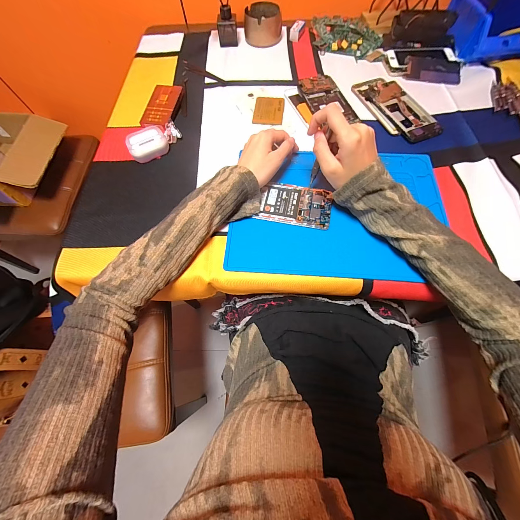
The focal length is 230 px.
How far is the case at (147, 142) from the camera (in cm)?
40.7
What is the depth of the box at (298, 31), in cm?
54.3
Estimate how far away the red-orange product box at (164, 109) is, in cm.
44.5
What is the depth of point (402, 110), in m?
0.43
